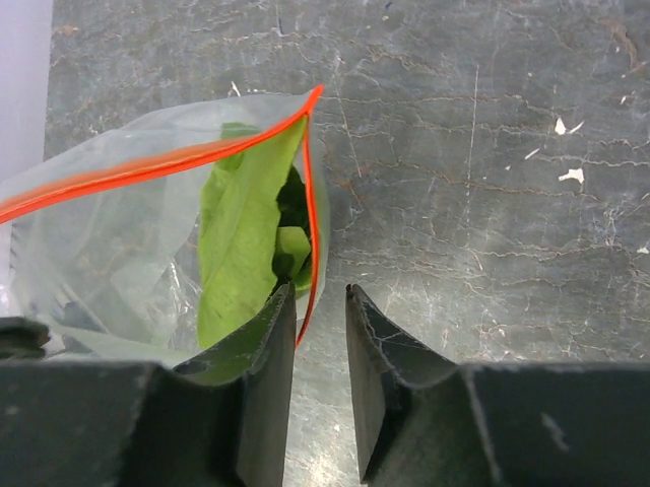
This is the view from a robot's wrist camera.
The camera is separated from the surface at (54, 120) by 51.5 cm.
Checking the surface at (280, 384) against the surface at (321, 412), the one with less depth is the surface at (280, 384).
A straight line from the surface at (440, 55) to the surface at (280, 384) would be 20.5 cm long.
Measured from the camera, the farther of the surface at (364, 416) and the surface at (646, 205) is the surface at (646, 205).
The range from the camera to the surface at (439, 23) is 22.3 cm.
